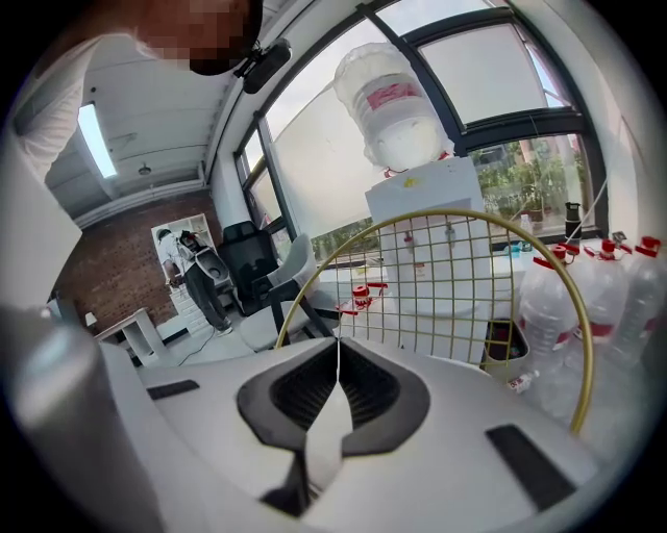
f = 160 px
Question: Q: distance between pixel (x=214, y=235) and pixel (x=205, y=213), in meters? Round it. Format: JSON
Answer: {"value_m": 0.47}

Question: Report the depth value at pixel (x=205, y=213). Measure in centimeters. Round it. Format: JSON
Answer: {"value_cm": 243}

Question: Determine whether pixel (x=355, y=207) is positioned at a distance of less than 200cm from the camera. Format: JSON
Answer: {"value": true}

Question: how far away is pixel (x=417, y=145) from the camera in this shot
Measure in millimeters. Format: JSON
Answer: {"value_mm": 337}

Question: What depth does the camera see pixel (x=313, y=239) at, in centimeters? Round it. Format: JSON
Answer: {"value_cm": 163}

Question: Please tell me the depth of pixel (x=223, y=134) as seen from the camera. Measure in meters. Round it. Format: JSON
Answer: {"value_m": 1.51}

